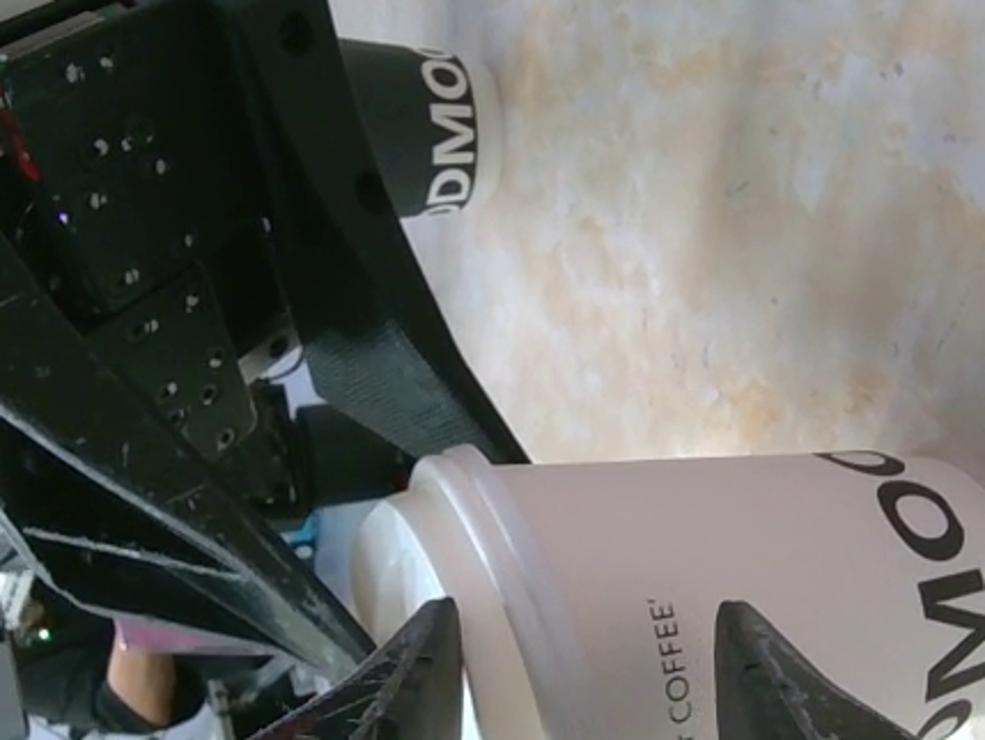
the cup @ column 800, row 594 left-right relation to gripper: right
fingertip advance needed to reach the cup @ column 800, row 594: 14 mm
